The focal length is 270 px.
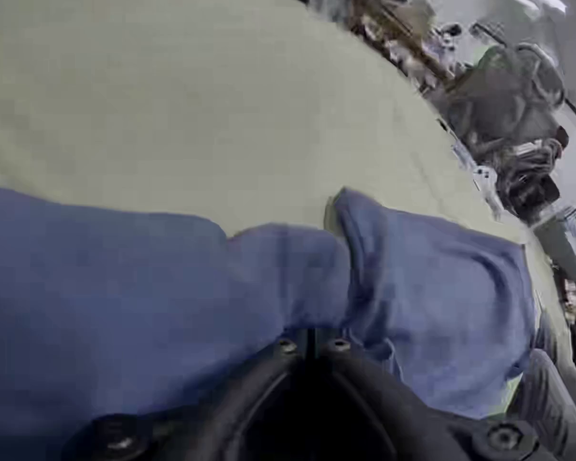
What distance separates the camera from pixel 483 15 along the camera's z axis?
12.882 feet

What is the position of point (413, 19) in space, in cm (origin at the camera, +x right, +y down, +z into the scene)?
(68.9, -116.9, 109.6)

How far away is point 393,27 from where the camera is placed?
1098 mm

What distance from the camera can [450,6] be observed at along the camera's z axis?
12.863 feet

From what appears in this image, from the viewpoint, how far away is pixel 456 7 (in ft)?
12.79

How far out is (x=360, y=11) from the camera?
1050mm

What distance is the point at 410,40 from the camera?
1166 millimetres

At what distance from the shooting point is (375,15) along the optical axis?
1046mm

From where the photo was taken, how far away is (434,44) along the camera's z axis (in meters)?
1.49

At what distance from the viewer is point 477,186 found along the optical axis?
53.5cm

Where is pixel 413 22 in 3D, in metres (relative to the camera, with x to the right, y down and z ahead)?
(0.695, -1.157, 1.108)

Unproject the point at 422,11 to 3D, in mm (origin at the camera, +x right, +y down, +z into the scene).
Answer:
(737, -1209, 1050)
